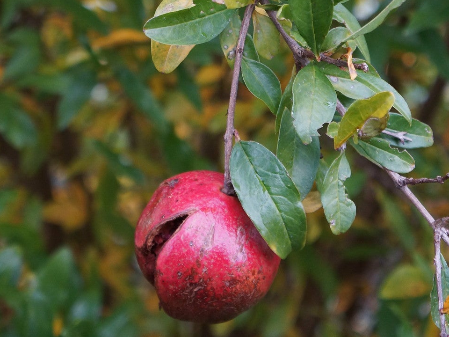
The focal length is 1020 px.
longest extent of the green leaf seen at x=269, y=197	5cm
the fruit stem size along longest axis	9cm
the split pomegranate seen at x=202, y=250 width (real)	7cm
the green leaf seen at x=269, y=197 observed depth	46cm
